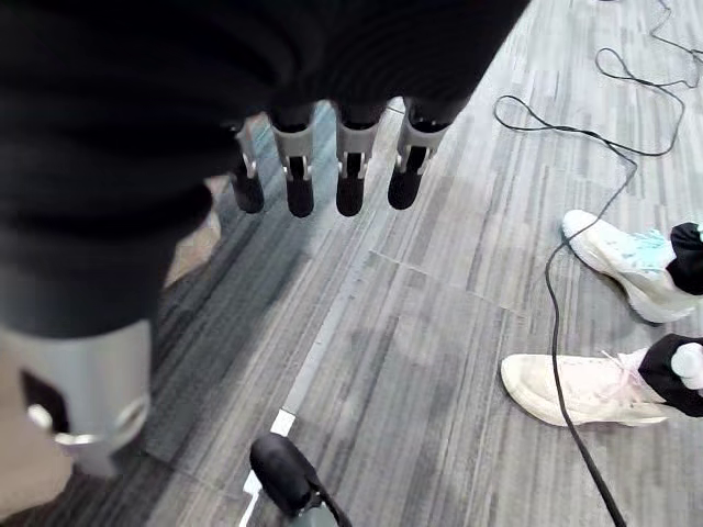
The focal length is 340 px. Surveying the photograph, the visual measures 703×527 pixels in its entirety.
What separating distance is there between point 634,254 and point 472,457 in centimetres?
50.4

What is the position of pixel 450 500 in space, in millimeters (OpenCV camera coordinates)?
(155, 314, 500)

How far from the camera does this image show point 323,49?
0.063 meters

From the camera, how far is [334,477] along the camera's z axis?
0.499 metres

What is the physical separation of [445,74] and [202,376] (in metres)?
0.555

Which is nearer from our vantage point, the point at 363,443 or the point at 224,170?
the point at 224,170

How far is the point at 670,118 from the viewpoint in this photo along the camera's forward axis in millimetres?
1023

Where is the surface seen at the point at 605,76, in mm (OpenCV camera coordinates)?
(828, -655, 1085)

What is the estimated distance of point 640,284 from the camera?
0.661 meters

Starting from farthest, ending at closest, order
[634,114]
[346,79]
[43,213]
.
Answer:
1. [634,114]
2. [346,79]
3. [43,213]

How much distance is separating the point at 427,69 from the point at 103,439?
0.108m

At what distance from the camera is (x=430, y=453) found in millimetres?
523

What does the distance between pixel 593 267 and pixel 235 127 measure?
844mm

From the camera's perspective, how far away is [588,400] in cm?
53.7

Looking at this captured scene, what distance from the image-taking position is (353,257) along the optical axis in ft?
2.186

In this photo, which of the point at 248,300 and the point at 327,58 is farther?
the point at 248,300

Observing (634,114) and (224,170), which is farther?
(634,114)

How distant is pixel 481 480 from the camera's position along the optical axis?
515mm

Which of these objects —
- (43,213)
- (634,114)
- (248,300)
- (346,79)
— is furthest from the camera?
(634,114)

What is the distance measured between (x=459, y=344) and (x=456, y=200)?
338 millimetres

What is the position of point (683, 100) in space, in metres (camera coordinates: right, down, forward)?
(1.084, -0.584, 1.081)

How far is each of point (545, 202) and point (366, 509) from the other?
0.736 meters

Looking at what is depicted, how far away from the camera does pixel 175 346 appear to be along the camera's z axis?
552mm
